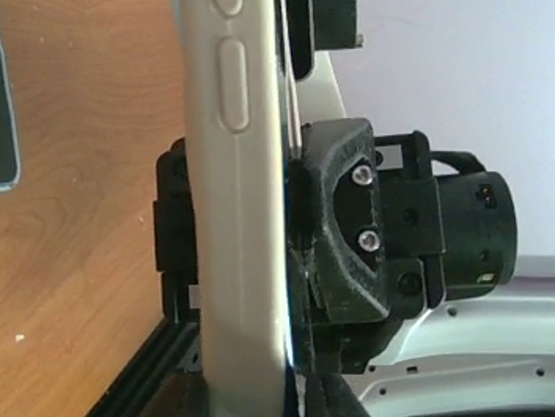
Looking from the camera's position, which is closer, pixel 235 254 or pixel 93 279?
pixel 235 254

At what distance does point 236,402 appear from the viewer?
0.082 metres

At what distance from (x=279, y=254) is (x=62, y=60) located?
0.428m

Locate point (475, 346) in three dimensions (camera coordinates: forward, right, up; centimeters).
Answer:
(36.5, 11.4, -8.0)

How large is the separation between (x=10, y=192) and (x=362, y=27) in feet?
1.615

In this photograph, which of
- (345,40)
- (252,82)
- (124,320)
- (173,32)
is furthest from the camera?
(173,32)

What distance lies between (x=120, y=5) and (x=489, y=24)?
1.368 feet

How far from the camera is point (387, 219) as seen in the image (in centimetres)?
22.4

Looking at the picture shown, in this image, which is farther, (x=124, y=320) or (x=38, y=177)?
(x=124, y=320)

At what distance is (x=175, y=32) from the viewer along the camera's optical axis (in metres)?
0.724

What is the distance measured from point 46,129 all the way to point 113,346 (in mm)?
172

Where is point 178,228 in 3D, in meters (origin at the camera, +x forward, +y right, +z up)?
(0.230, -0.037, -0.008)

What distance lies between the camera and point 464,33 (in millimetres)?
717

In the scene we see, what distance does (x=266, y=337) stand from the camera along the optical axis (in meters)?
0.080

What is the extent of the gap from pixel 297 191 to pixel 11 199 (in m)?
0.286

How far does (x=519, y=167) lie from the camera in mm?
748

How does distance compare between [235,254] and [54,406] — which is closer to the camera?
[235,254]

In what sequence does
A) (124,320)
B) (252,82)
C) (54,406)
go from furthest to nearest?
(124,320), (54,406), (252,82)

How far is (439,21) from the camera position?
717 millimetres

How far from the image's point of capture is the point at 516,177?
29.42 inches

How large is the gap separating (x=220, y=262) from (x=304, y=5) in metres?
0.159

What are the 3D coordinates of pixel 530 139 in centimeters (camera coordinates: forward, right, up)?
(73.8, 29.8, 8.2)

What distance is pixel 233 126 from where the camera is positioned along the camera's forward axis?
75 mm
